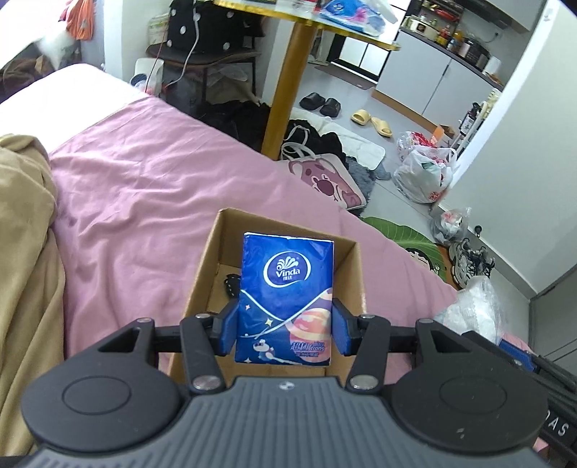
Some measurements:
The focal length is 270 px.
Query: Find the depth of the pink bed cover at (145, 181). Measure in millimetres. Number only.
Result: 366
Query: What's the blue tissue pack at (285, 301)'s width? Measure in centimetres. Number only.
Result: 4.6
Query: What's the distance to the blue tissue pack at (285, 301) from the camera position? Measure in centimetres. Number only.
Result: 12.9
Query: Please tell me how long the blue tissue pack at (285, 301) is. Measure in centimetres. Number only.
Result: 6.5
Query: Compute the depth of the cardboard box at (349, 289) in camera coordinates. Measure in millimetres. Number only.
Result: 264
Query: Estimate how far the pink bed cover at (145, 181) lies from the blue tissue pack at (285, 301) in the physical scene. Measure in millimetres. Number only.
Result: 343
